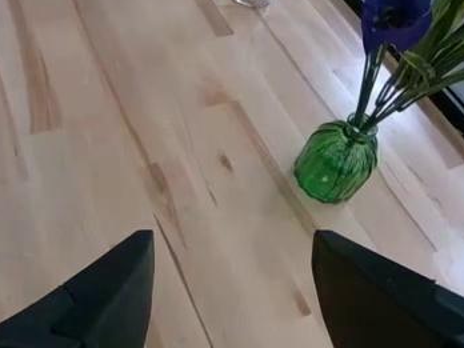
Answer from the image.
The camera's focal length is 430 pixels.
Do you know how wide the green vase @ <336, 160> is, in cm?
Maybe 6.1cm.
